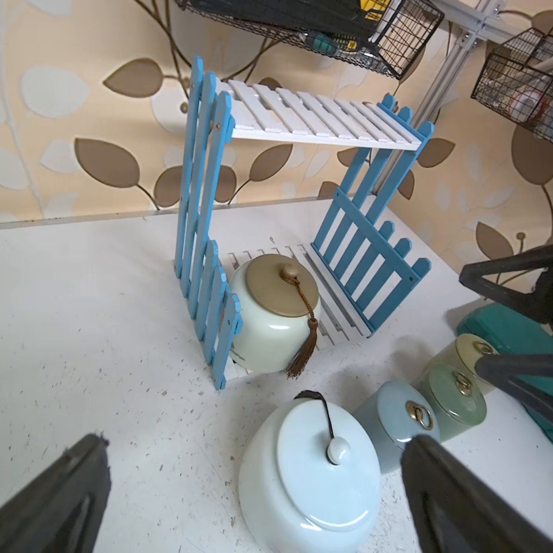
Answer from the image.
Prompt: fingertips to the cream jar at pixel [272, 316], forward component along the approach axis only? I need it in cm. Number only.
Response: 23.7

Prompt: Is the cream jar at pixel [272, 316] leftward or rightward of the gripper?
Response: right

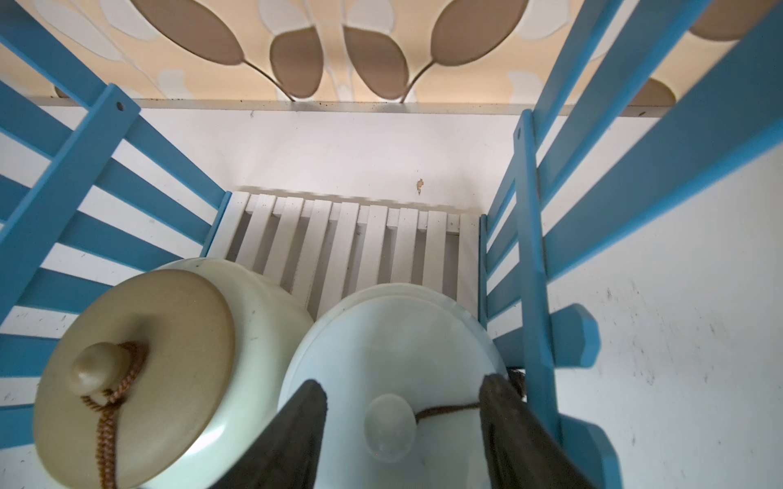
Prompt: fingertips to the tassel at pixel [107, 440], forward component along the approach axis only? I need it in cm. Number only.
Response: 0.8

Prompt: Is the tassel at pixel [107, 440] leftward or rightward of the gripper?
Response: left

